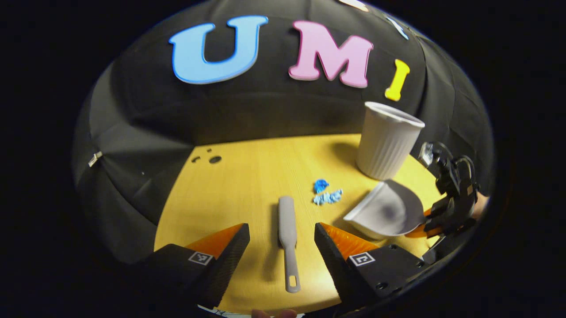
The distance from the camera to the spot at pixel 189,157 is 525 millimeters.
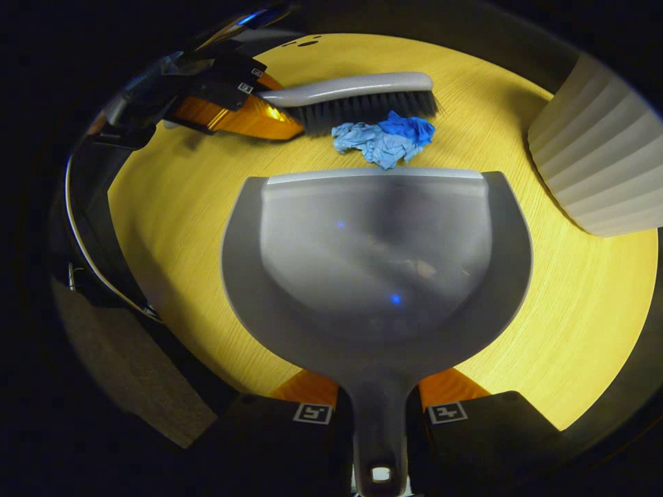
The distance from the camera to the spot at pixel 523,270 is 98 millimeters.
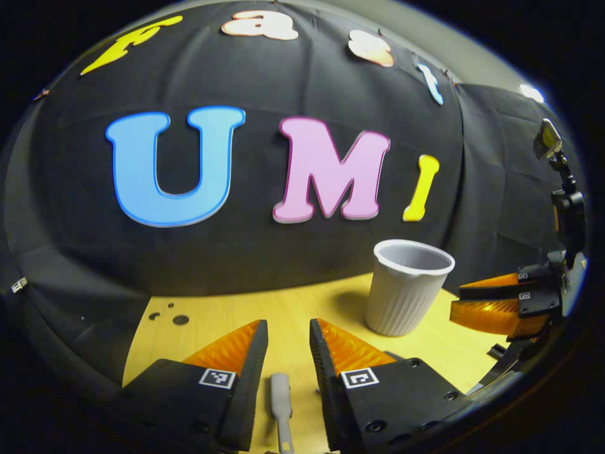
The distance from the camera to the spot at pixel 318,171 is 528 millimeters.
